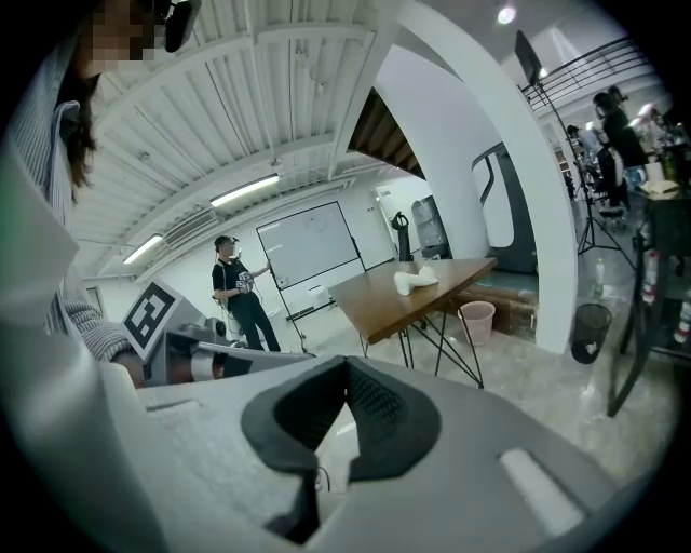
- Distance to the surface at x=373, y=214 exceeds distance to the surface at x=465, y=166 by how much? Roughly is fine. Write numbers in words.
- Two hundred seventy-nine centimetres.
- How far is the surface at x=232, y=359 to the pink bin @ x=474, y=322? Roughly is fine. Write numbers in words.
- One hundred twenty-seven centimetres.
